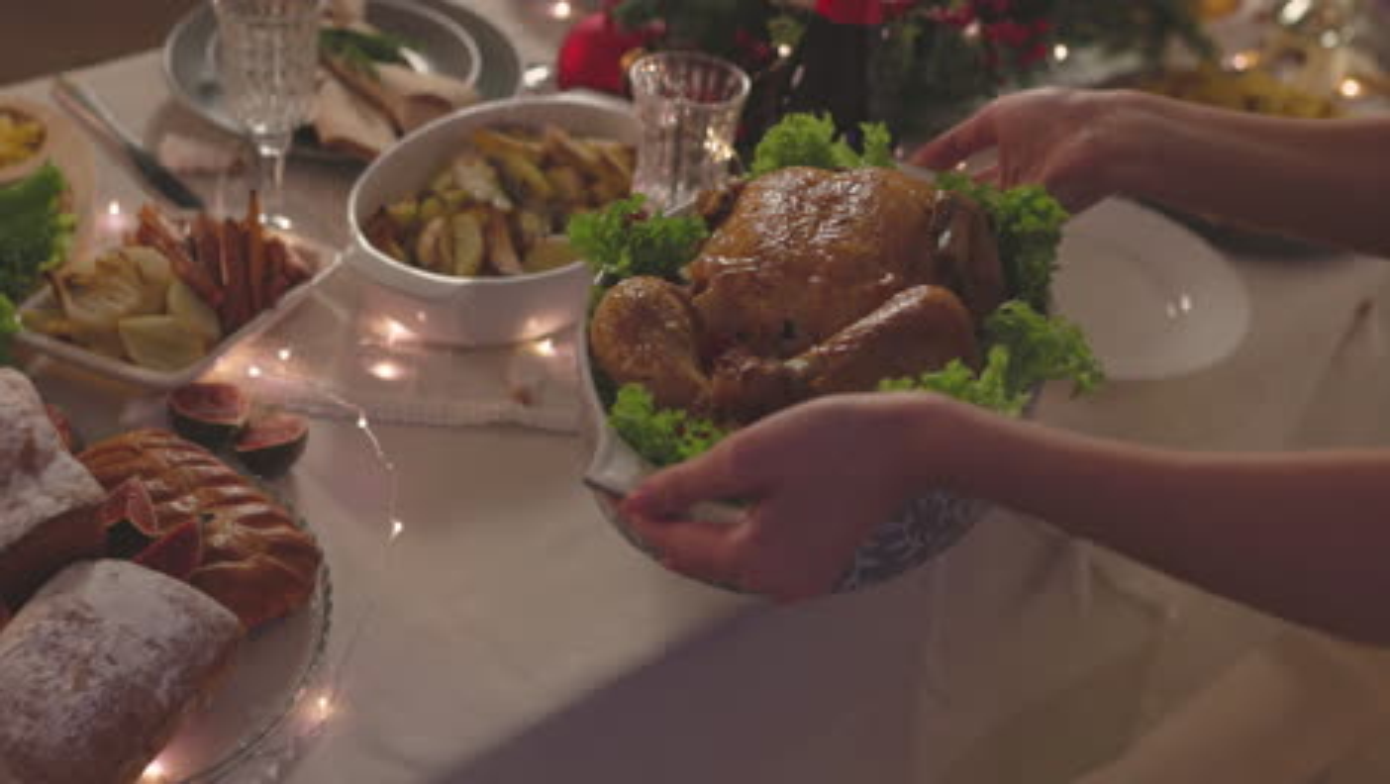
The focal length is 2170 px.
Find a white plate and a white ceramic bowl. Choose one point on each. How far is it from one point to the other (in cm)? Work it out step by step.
White plate: at (206, 360), depth ≈ 142.4 cm
White ceramic bowl: at (485, 292), depth ≈ 149.9 cm
Gap in the image plane ≈ 18.2 cm
Depth gap = 149.9 - 142.4 = 7.5 cm
Straight-line distance = sqrt(gap in the image plane^2 + depth gap^2) = sqrt(18.2^2 + 7.5^2) = 19.7 cm
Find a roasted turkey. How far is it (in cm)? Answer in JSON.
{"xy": [806, 295], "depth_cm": 132.2}
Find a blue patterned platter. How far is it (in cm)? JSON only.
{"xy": [871, 556], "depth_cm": 127.6}
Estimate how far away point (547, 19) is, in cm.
196.4
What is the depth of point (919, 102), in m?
1.800
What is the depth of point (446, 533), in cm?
140.4
